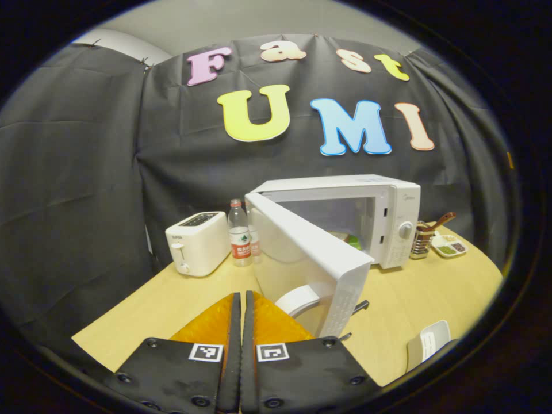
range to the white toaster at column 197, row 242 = 48 centimeters
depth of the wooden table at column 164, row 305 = 35 centimeters
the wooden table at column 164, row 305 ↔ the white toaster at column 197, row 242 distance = 23 centimeters
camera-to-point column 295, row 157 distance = 78 centimeters
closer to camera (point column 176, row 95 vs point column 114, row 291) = Point column 114, row 291
